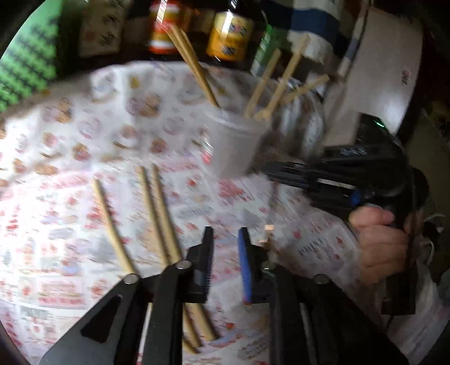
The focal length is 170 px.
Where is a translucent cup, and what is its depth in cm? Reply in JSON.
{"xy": [232, 138], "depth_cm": 20.9}
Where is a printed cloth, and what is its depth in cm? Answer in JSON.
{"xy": [107, 122], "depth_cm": 18.7}
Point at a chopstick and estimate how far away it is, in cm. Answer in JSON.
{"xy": [269, 70], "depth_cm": 21.9}
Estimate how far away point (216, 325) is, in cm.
11.5
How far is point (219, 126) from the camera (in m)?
0.20
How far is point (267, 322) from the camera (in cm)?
12.3
